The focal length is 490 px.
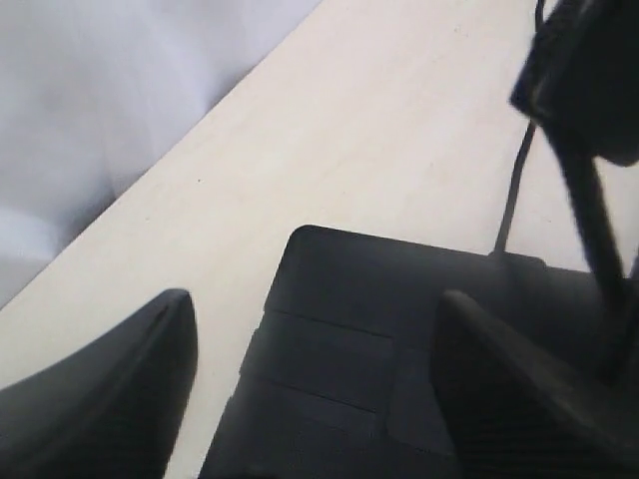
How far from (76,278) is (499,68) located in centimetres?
41.1

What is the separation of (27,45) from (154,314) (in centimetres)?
34.5

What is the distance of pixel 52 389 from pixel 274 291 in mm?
226

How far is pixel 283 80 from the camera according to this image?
19.86 inches

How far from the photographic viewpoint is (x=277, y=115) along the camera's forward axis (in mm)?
478

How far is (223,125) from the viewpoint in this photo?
19.34 inches

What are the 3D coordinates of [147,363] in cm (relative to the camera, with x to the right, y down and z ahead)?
(-3.0, 2.6, 8.8)

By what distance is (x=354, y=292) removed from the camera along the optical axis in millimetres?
283

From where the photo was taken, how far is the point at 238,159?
0.46 meters

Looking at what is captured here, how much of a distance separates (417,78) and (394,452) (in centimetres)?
33.0

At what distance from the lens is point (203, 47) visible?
1.551 ft

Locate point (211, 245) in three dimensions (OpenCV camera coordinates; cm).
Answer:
(-8.9, 2.4, 40.9)

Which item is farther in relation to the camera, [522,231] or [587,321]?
[522,231]

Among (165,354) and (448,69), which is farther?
(448,69)

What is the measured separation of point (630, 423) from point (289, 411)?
209 mm

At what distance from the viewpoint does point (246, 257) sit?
393mm

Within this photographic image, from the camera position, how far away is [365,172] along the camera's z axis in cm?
40.9

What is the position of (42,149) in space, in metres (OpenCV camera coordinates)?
(-0.224, -0.055, 0.404)

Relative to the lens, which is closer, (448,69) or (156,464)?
(156,464)

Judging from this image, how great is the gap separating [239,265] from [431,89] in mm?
231

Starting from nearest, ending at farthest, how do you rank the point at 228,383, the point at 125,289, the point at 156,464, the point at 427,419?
the point at 156,464 < the point at 427,419 < the point at 228,383 < the point at 125,289

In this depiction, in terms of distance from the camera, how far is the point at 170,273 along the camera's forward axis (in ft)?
1.33

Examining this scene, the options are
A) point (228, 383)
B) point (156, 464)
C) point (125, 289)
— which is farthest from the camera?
point (125, 289)
